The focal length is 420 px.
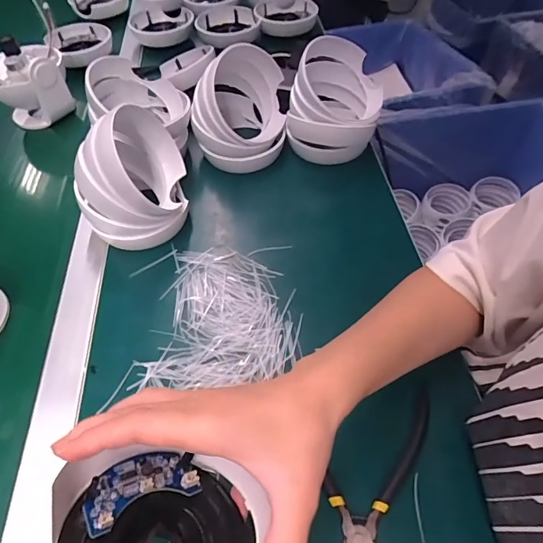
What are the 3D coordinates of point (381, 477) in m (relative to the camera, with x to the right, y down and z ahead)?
(0.084, 0.158, 0.319)

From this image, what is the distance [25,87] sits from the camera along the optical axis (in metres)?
0.58

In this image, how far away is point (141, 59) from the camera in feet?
2.59

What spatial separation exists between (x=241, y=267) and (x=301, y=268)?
0.07 metres

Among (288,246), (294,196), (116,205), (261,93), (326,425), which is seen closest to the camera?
(326,425)

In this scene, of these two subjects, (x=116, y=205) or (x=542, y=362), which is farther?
(x=116, y=205)

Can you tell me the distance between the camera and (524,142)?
3.329 ft

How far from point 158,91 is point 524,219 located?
0.48 meters

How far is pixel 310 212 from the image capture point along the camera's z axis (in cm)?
50.2

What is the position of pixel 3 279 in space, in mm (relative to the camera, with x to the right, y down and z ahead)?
(-841, 25, 1305)

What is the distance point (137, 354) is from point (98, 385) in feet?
0.14

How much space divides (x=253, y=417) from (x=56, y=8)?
1853 millimetres

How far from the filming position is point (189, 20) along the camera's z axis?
768 mm

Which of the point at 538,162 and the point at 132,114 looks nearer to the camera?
the point at 132,114

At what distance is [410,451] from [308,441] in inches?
6.54

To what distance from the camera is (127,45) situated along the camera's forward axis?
0.78 m

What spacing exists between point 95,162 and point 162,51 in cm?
48.3

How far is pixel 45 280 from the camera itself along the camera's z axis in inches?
54.39

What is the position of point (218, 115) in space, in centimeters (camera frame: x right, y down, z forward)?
(-6.4, -18.6, 49.7)

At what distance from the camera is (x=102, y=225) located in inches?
17.35

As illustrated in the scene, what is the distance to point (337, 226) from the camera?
48.8cm

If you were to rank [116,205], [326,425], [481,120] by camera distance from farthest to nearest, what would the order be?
[481,120] → [116,205] → [326,425]
